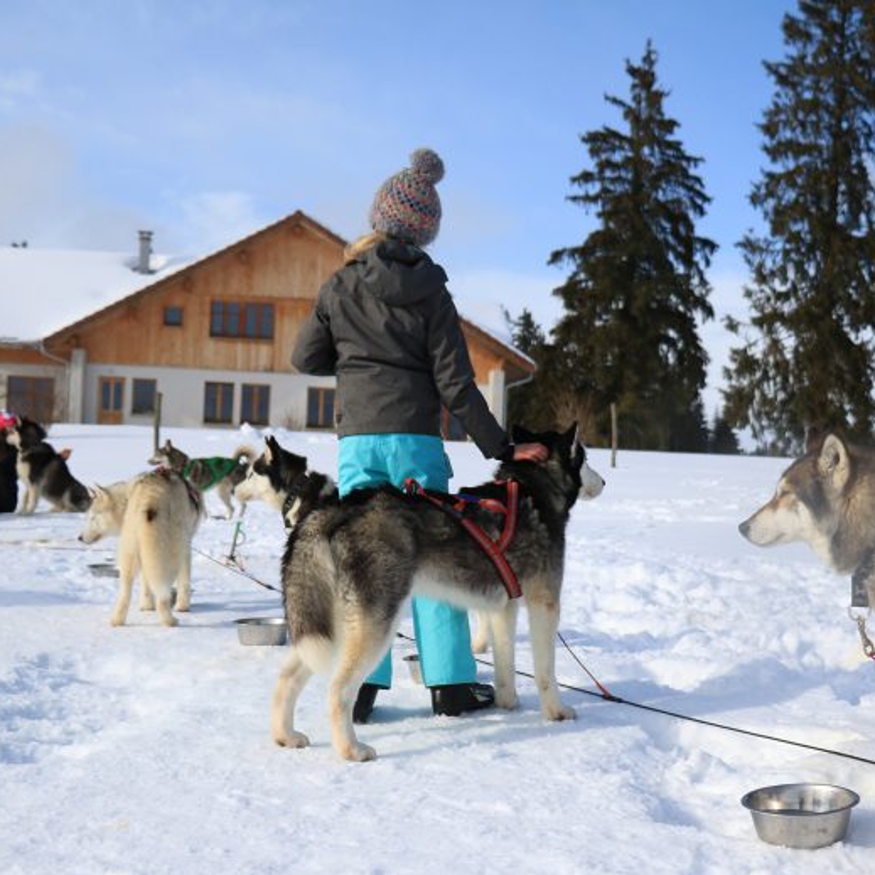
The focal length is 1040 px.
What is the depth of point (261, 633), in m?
5.809
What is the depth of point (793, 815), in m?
3.094
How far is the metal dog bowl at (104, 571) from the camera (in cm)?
800.8
